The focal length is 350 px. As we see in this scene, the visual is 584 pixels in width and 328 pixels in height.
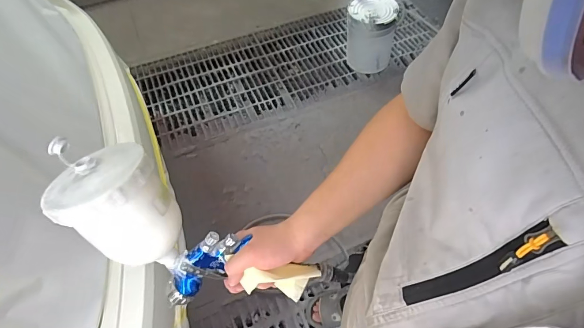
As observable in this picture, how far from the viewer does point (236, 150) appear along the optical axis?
1.752 m

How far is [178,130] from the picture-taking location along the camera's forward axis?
185.5 cm

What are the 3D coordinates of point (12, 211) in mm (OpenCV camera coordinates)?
(-464, 79, 613)

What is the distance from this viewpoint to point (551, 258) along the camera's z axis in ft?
0.632

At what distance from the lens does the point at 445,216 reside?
27.2 centimetres

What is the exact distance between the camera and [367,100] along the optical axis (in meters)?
1.851

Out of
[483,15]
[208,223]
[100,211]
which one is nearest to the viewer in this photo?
[483,15]

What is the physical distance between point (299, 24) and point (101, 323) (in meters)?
2.055

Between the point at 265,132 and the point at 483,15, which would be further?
the point at 265,132

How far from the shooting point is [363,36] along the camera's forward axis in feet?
5.980

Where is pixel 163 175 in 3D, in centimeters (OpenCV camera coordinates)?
(-38.4, 3.4, 107.6)

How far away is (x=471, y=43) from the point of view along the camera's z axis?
0.241 m

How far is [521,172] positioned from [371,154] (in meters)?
0.234

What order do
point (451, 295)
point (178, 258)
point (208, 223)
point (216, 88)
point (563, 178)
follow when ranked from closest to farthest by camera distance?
point (563, 178)
point (451, 295)
point (178, 258)
point (208, 223)
point (216, 88)

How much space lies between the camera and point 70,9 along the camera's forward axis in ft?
3.942

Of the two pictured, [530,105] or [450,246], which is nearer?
[530,105]

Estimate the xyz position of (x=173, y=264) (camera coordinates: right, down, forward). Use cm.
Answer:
(-14.6, 12.4, 43.8)

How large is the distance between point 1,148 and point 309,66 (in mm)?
1689

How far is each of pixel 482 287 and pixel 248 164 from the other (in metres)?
1.499

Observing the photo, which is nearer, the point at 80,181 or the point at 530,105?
the point at 530,105

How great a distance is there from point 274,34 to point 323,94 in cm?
59.4

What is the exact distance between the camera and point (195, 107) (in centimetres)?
194.9

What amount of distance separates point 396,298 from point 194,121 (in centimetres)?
176.2
